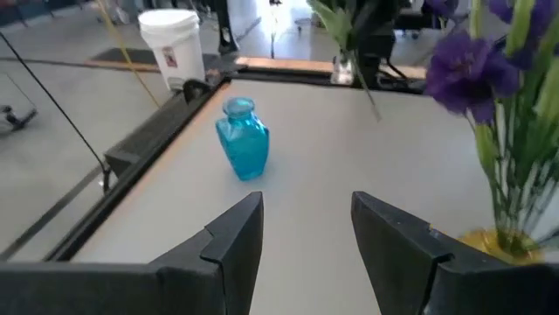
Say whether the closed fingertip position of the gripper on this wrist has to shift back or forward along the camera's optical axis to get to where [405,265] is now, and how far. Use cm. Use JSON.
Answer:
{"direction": "back", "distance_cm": 4.1}

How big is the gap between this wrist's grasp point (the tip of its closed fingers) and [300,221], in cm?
30.8

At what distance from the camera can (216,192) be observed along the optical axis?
461 millimetres

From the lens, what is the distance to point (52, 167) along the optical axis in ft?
6.104

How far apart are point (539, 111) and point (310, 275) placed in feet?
0.892

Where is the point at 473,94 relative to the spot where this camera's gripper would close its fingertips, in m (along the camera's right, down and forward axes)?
(0.076, -0.049, 0.015)

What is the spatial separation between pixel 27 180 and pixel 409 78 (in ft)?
7.319

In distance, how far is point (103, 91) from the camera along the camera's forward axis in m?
2.663

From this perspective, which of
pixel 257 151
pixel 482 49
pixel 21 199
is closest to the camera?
pixel 482 49

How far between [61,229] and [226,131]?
1555mm

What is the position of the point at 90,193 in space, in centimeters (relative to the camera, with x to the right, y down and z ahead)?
(-113.7, 19.7, 166.4)

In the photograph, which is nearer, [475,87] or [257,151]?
[475,87]

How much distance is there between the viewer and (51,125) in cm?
224.2

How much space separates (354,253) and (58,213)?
1.799 m

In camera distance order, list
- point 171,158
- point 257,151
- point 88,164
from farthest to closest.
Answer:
point 88,164 → point 171,158 → point 257,151

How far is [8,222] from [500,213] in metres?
2.135

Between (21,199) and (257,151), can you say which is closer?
(257,151)

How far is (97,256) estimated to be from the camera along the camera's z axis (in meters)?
0.374

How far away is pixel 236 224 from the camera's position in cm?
7.7

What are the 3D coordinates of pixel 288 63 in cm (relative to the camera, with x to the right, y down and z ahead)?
(1.9, -27.2, 79.4)

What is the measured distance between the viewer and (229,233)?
0.071 m

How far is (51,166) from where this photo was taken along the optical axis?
186.9cm

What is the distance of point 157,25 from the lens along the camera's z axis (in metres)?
2.132

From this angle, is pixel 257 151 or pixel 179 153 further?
pixel 179 153

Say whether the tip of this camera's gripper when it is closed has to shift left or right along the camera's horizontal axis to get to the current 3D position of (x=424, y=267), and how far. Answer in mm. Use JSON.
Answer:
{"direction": "right", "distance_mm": 21}

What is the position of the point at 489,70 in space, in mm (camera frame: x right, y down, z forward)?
(89, -38, 119)

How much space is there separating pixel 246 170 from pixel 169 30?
2124 mm
